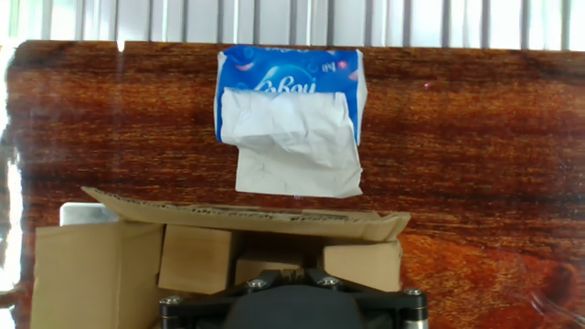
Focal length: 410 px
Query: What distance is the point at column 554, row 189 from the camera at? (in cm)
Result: 42.4 centimeters.
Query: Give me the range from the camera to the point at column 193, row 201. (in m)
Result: 0.455 meters.
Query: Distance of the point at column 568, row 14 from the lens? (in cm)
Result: 42.4 centimeters.
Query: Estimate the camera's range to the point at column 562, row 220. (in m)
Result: 0.424 meters.
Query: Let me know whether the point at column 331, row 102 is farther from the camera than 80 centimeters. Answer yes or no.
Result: No.
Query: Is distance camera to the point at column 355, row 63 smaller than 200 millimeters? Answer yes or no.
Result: No.
